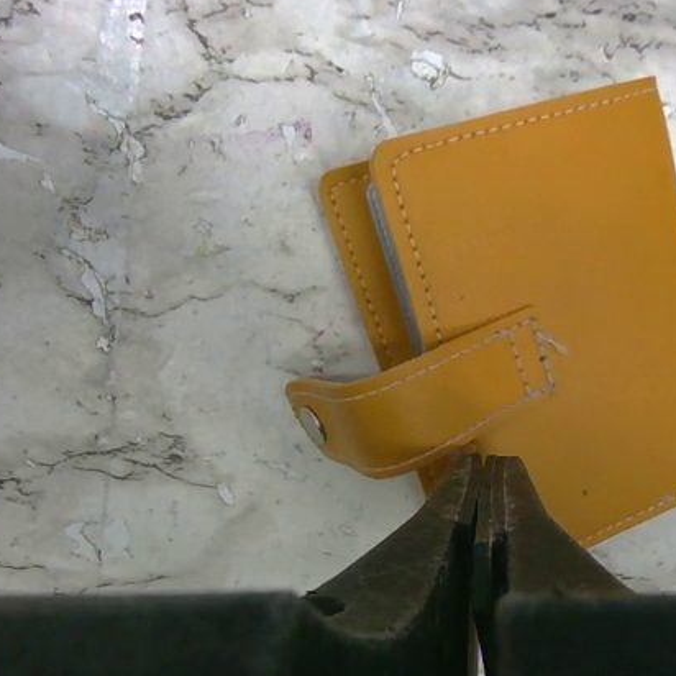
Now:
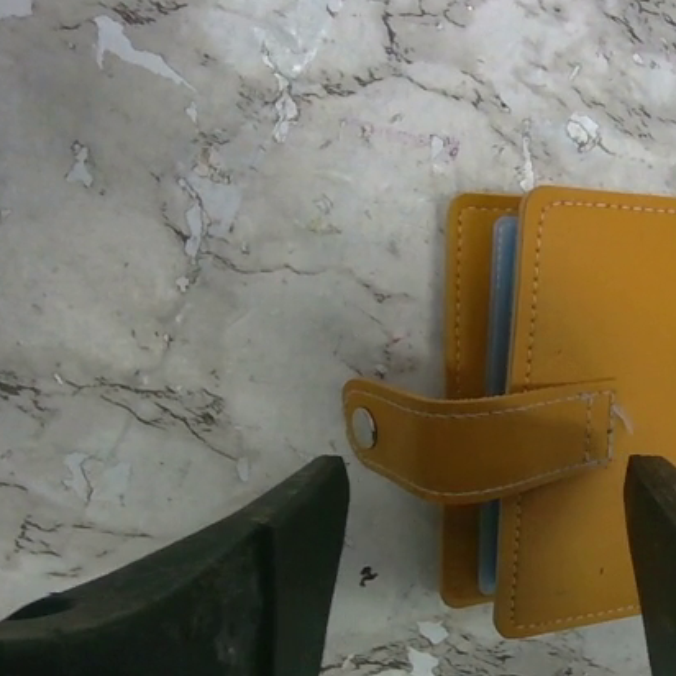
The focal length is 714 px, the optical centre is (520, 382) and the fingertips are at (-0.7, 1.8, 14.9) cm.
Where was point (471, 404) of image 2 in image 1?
[389, 375]
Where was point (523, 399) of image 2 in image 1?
[438, 355]
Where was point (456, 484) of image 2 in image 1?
[402, 454]
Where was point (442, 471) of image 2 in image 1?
[386, 446]
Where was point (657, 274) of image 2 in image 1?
[541, 187]
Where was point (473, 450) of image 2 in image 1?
[409, 418]
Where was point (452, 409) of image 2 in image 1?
[371, 386]
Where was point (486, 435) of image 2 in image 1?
[416, 400]
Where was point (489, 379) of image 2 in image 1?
[414, 344]
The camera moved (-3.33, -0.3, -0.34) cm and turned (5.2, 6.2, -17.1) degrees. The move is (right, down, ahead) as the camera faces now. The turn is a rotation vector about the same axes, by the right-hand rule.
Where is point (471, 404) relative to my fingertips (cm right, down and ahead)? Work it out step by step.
Same point in image 1: (389, 375)
Lens distortion: small
Without the rotation = (389, 375) rotated by (-5.2, -6.2, 17.1) degrees = (307, 389)
Parallax in x = 307 - 471 = -164 px
Pixels from centre = 307 - 520 = -213 px
Depth = (focal length · move right - pixels from centre · move ahead) / parallax = (714 · (-3.33) - (-213) · (-0.34)) / (-164) = (-2377.62 - 72.42) / (-164) = -2450.04 / (-164) = 14.9 cm
Right of the camera = (x - centre x) · depth / focal length = (471 - 520) · 14.9 / 714 = -1.0 cm
Down from the camera = (y - centre y) · depth / focal length = (404 - 382) · 14.9 / 714 = 0.5 cm
From the fingertips = (right, down, depth) - fingertips = (-1.0, 0.5, 14.9) - (-0.7, 1.8, 14.9) = (-0.3, -1.3, 0.0) cm
Between the fingers? maybe
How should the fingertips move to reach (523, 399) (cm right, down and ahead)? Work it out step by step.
Same point in image 1: (438, 355)
Lens distortion: small
Without the rotation = (438, 355) rotated by (-5.2, -6.2, 17.1) degrees = (362, 384)
Parallax in x = 362 - 523 = -161 px
Pixels from centre = 362 - 520 = -158 px
Depth = (focal length · move right - pixels from centre · move ahead) / parallax = (714 · (-3.33) - (-158) · (-0.34)) / (-161) = (-2377.62 - 53.72) / (-161) = -2431.34 / (-161) = 15.1 cm
Right of the camera = (x - centre x) · depth / focal length = (523 - 520) · 15.1 / 714 = 0.1 cm
Down from the camera = (y - centre y) · depth / focal length = (399 - 382) · 15.1 / 714 = 0.4 cm
From the fingertips = (right, down, depth) - fingertips = (0.1, 0.4, 15.1) - (-0.7, 1.8, 14.9) = (0.8, -1.4, 0.2) cm
Between the fingers? maybe
